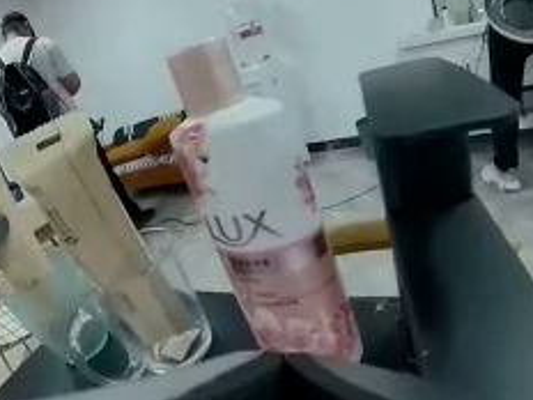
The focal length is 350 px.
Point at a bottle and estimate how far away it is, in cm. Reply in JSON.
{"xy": [242, 162], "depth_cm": 15.1}
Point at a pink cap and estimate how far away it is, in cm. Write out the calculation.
Position in the image: (205, 74)
Edges: (194, 47), (218, 109)
Apparent size = sqrt((218 - 194)^2 + (109 - 47)^2) = 66 px
Actual size: about 2.9 cm
Distance = focal length * actual size / apparent size = 350 * 2.9 / 66 = 15.4 cm
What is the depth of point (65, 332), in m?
0.28
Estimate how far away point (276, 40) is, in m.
2.65
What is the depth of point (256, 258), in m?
0.17
